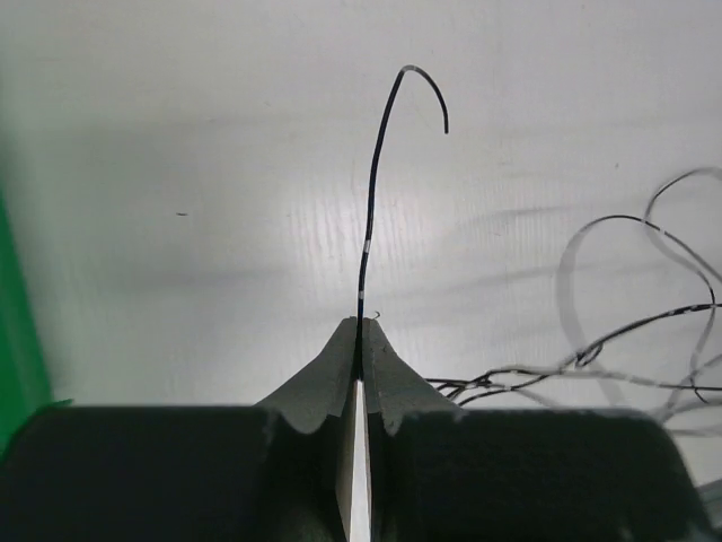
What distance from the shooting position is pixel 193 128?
223mm

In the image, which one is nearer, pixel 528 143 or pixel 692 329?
pixel 528 143

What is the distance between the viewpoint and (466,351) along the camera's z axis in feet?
0.900

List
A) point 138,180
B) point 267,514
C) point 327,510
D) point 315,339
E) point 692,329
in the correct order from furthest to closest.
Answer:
point 692,329, point 315,339, point 138,180, point 327,510, point 267,514

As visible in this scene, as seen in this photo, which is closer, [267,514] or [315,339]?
[267,514]

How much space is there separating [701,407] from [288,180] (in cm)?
35.2

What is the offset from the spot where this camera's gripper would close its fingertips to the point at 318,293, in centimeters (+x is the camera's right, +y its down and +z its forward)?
(-1.6, -1.0, 9.9)

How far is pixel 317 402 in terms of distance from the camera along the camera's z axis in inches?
3.15

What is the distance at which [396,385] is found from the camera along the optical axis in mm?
89

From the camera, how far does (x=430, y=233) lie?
25.9 cm

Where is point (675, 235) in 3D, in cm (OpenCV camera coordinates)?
(23.0, -3.2, 30.3)

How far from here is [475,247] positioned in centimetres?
26.7

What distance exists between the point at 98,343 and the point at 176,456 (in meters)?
0.226

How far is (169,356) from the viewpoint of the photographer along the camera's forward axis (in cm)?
23.4

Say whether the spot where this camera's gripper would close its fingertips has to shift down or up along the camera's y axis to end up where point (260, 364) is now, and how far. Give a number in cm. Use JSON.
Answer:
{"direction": "down", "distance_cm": 2.9}

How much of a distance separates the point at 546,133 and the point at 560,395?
0.172m

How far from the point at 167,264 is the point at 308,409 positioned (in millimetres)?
178

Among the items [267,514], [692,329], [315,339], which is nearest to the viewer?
[267,514]

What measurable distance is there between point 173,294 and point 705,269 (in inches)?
14.26

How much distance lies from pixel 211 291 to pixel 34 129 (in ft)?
0.361

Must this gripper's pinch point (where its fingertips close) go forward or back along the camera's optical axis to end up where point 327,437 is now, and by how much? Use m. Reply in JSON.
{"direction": "back", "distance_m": 0.106}

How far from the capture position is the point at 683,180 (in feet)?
0.983

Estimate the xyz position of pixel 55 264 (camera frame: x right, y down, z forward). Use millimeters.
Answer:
(-143, -8, 217)

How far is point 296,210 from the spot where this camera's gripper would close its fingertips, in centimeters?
10.9

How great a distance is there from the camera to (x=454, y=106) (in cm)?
25.4

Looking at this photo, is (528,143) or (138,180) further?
(528,143)

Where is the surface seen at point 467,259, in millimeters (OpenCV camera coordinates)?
(71, -13, 267)
